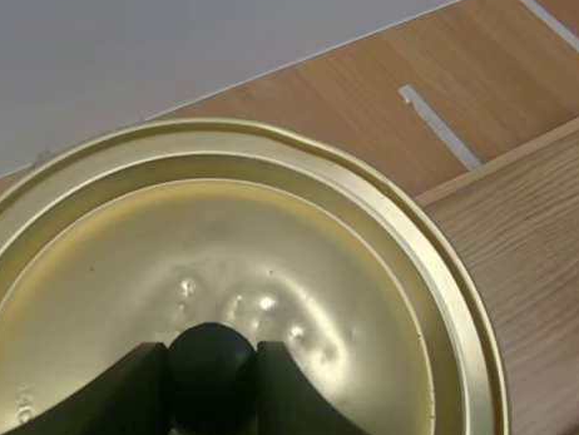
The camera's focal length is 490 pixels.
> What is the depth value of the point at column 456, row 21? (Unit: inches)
Roughly 16.7 in.
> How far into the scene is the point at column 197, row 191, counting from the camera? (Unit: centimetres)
Roughly 15.1 cm.
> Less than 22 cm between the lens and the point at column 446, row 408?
Yep.
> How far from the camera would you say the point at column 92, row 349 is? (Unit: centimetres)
Roughly 13.2 cm.
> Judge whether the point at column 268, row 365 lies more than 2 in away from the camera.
Yep.
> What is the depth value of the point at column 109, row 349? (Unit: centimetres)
Roughly 13.2 cm.
